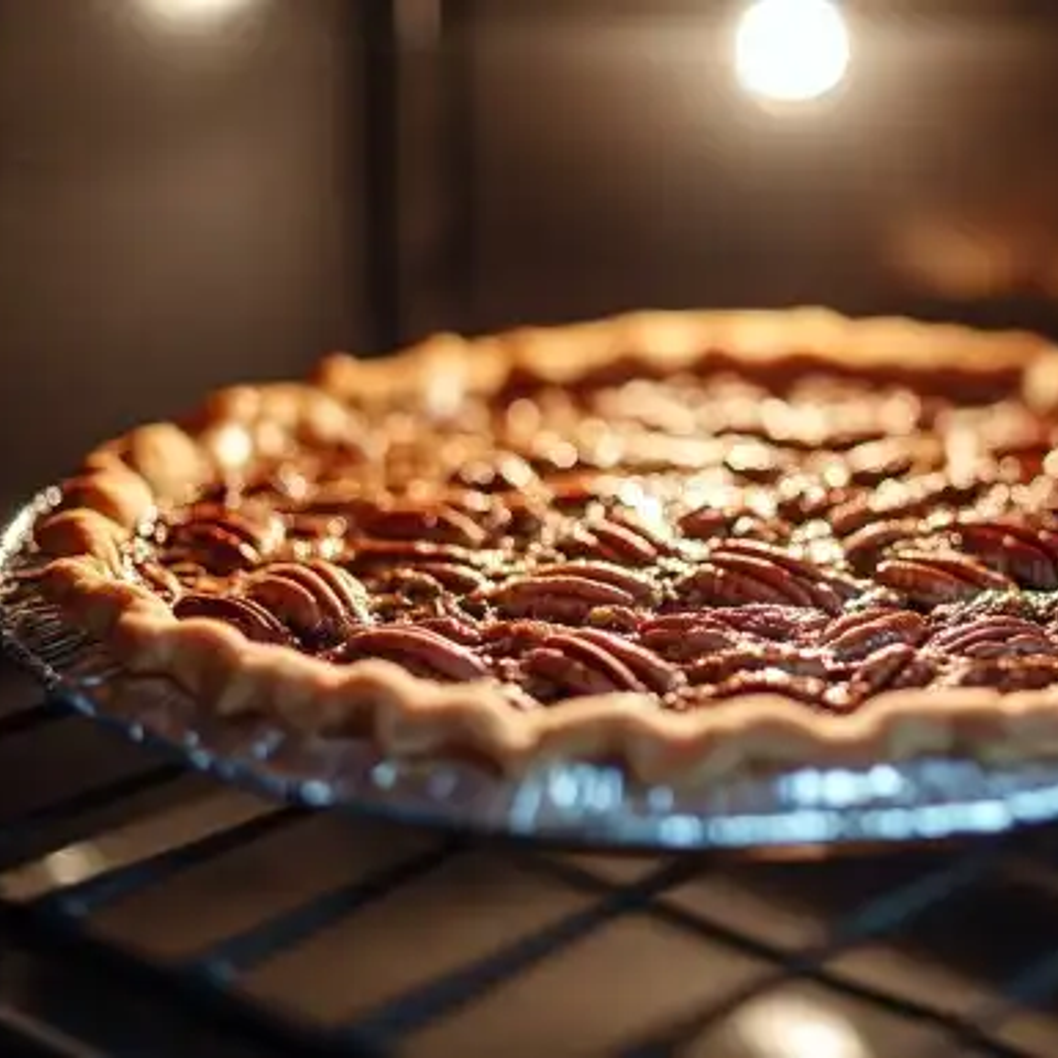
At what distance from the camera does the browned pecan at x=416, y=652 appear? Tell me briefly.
Maybe 0.570 m.

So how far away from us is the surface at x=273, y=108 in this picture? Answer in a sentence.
I'd say 0.716 m.

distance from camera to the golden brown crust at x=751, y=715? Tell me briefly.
0.527 m.

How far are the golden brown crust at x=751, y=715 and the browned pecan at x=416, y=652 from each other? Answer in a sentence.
That's roughly 0.072 m.

